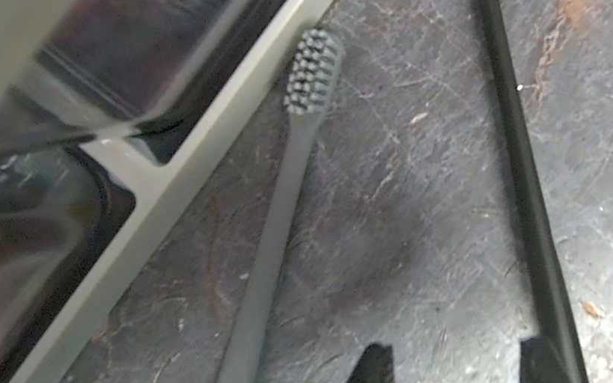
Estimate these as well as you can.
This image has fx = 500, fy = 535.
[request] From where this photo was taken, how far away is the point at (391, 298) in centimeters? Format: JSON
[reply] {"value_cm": 14.1}
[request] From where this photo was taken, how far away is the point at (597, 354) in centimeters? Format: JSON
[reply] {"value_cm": 13.0}
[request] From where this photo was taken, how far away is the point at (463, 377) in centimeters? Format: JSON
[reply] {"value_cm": 13.9}
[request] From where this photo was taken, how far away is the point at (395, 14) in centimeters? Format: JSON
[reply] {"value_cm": 12.9}
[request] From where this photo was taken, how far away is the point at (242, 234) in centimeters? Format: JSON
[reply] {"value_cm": 14.7}
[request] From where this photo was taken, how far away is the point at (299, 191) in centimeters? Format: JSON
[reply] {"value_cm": 14.2}
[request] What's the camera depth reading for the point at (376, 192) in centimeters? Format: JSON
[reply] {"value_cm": 13.7}
